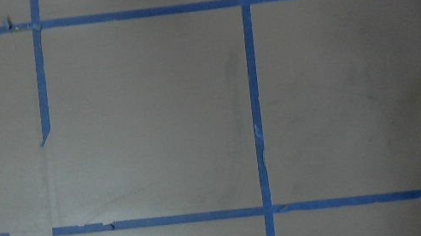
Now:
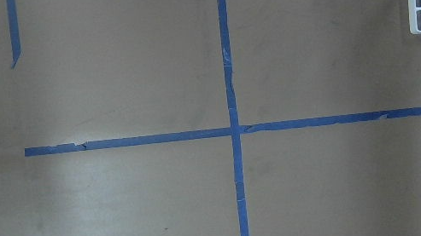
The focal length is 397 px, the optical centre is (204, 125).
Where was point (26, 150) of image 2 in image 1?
[54, 229]
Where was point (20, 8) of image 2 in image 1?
[49, 87]
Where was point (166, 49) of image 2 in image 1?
[196, 126]
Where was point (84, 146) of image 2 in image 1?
[112, 226]
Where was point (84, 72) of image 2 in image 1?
[112, 150]
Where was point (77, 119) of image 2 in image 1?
[105, 198]
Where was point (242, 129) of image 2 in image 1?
[275, 209]
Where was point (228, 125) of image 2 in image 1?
[260, 204]
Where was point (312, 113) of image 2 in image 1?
[350, 192]
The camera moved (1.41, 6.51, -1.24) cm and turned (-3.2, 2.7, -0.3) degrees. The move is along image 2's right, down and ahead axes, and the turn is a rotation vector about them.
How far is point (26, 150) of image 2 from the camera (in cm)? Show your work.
Same point in image 1: (54, 229)
Lens distortion: small
With the camera's turn undone = (54, 229) rotated by (3.2, -2.7, 0.3) degrees = (34, 207)
Disparity in y = 207 - 150 = 57 px
Pixels from centre = 207 - 125 = 82 px
Depth = (focal length × move down - pixels from centre × move ahead) / disparity = (397 × 6.51 - 82 × (-1.24)) / 57 = (2584.47 - (-101.68)) / 57 = 2686.15 / 57 = 47.1 cm
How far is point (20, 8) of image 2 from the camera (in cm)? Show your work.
Same point in image 1: (49, 87)
Lens distortion: small
With the camera's turn undone = (49, 87) rotated by (3.2, -2.7, 0.3) degrees = (26, 63)
Disparity in y = 63 - 8 = 55 px
Pixels from centre = 63 - 125 = -62 px
Depth = (focal length × move down - pixels from centre × move ahead) / disparity = (397 × 6.51 - (-62) × (-1.24)) / 55 = (2584.47 - 76.88) / 55 = 2507.59 / 55 = 45.6 cm
